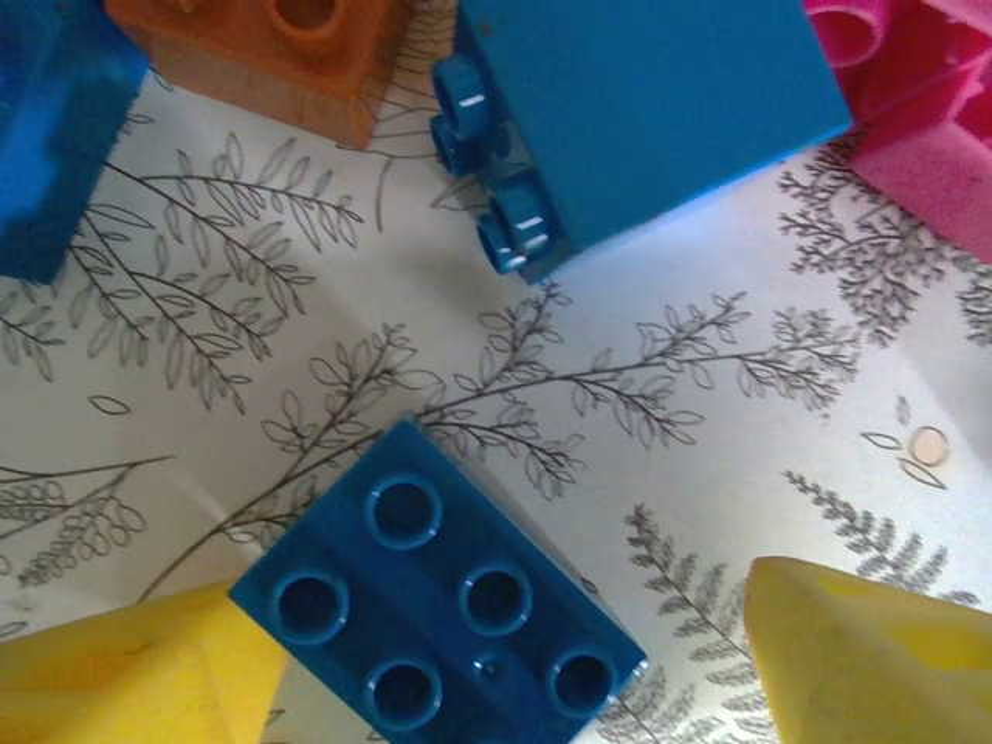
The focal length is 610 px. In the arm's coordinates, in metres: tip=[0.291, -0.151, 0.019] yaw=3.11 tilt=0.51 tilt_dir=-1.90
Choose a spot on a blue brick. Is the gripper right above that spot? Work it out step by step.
Blue brick: pixel (408, 592)
Where the gripper would land: (512, 593)
Offset right in the image ≈ -0.016 m
Offset up in the image ≈ 0.005 m
Image right, in the arm's axes = (cos(yaw), sin(yaw)) = (cos(3.11), sin(3.11)) = (-1.000, 0.032)
Image up, in the arm's axes = (-sin(yaw), cos(yaw)) = (-0.032, -1.000)
Move = offset right × image right + offset up × image up = -0.016 × (-1.000, 0.032) + 0.005 × (-0.032, -1.000) = (0.016, -0.006) m
Target = tip + move = (0.291, -0.151) + (0.016, -0.006) = (0.307, -0.157) m
Length of the move = √(0.016² + (-0.006)²) = 0.017 m
Lined up (within 0.02 m)? 0.017 < 0.02, so yes
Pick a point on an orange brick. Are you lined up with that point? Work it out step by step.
Orange brick: pixel (304, 62)
Where the gripper would land: (512, 593)
Offset right in the image ≈ -0.028 m
Offset up in the image ≈ 0.073 m
Image right, in the arm's axes = (cos(yaw), sin(yaw)) = (cos(3.11), sin(3.11)) = (-1.000, 0.032)
Image up, in the arm's axes = (-sin(yaw), cos(yaw)) = (-0.032, -1.000)
Move = offset right × image right + offset up × image up = -0.028 × (-1.000, 0.032) + 0.073 × (-0.032, -1.000) = (0.026, -0.074) m
Target = tip + move = (0.291, -0.151) + (0.026, -0.074) = (0.317, -0.225) m
Length of the move = √(0.026² + (-0.074)²) = 0.078 m
Lined up (within 0.02 m)? 0.078 ≥ 0.02, so no
